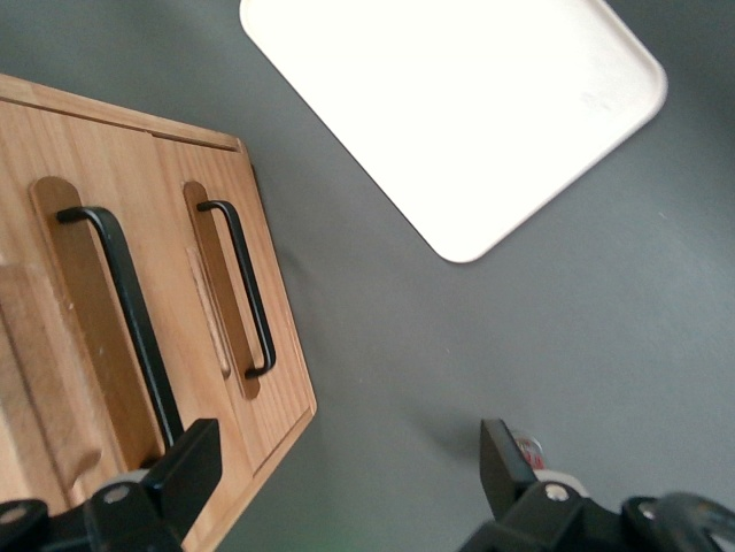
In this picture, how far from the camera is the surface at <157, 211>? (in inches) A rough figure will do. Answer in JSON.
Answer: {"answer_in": 14}
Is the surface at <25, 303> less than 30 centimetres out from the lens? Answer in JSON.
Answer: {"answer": true}
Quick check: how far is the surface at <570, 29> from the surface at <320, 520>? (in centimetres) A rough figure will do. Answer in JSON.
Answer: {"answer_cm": 65}
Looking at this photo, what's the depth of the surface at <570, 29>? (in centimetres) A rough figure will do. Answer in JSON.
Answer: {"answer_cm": 42}
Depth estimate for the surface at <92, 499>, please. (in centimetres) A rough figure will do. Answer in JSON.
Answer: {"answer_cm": 10}
